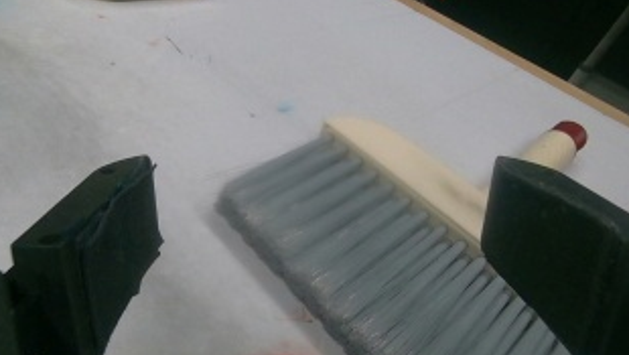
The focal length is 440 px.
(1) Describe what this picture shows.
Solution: A brush with grey bristles and a cream handle tipped in red lies on a whitish surface, with two dark gripper fingers in the foreground.
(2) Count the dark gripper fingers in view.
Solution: Two
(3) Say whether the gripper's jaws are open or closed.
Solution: Open
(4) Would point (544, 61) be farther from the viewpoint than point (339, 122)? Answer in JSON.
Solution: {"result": true}
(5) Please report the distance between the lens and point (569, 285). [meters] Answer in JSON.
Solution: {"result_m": 0.081}
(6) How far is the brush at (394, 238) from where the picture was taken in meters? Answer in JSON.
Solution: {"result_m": 0.179}
